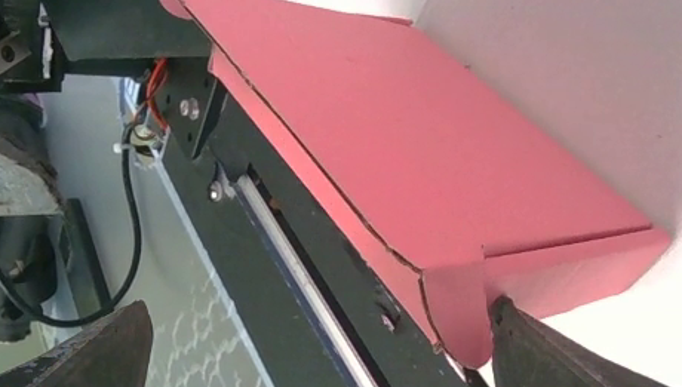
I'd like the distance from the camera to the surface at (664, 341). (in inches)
7.3 inches.
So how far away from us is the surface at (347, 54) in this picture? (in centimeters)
20.3 centimeters.
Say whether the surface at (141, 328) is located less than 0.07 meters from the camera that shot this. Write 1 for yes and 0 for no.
0
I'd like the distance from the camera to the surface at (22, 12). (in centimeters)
25.4 centimeters.
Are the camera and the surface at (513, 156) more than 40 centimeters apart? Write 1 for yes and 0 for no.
0
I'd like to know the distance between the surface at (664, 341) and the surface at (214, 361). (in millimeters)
293 millimeters.
